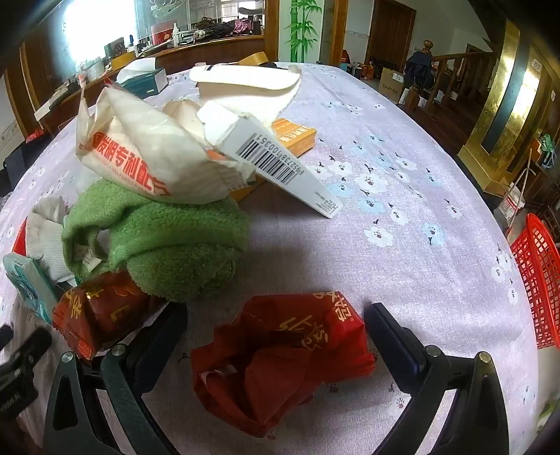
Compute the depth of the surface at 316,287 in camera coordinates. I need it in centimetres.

12.0 centimetres.

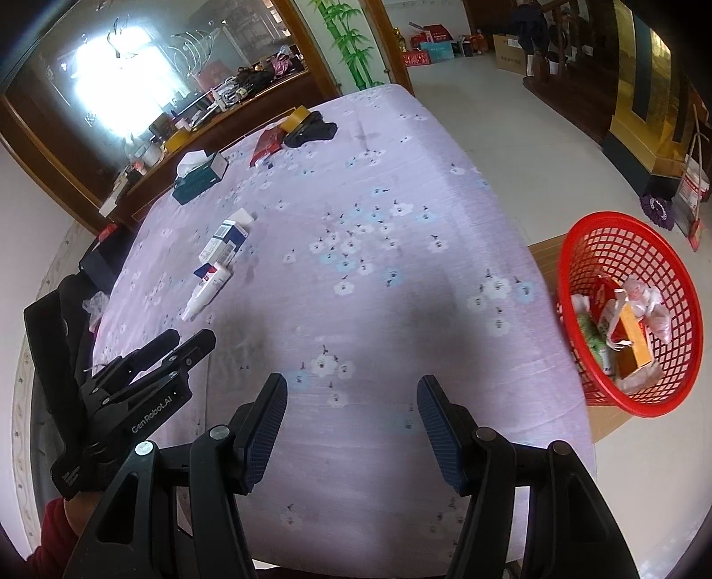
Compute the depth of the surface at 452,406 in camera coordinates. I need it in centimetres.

8.7 centimetres.

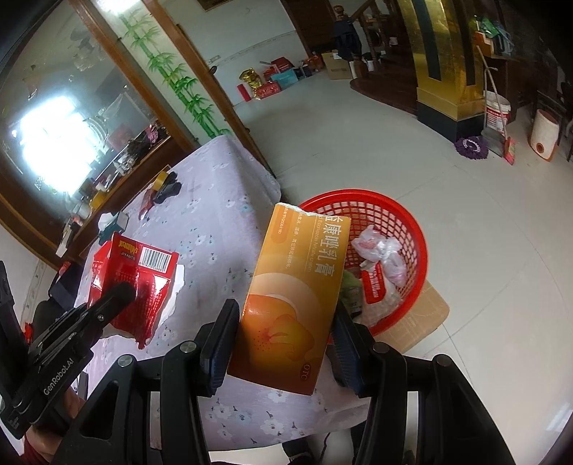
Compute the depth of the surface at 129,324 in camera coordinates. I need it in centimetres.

13.4 centimetres.

